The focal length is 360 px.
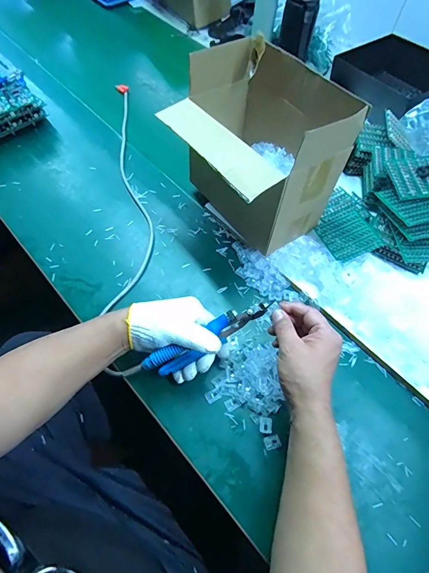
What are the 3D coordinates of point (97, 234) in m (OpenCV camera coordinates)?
(-0.210, -0.092, 0.643)

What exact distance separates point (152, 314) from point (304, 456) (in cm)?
24.7

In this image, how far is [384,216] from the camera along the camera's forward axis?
0.618m

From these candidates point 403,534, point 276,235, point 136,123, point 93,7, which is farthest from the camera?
point 93,7

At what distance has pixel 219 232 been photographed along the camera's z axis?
2.143ft

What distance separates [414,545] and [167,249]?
531 millimetres

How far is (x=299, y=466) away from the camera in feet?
1.288

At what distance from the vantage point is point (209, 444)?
18.80 inches

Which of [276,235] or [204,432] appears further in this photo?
[276,235]

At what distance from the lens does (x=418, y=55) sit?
2.946 feet

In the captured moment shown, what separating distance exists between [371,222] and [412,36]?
0.693 meters

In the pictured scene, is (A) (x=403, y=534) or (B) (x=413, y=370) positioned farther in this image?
(B) (x=413, y=370)

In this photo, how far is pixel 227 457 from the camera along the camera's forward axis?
469 mm

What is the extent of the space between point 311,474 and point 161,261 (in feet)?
1.283

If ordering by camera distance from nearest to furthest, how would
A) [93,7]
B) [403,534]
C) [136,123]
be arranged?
[403,534]
[136,123]
[93,7]

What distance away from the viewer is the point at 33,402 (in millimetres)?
411

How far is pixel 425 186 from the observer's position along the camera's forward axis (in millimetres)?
599

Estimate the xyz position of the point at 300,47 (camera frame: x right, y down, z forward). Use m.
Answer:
(0.199, -0.549, 0.827)

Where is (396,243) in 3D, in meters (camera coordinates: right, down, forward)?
(0.302, -0.072, 0.595)

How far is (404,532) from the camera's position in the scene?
16.99 inches

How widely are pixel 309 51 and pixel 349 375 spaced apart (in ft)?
2.573

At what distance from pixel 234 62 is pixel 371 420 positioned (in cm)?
57.5

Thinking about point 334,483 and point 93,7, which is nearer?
point 334,483
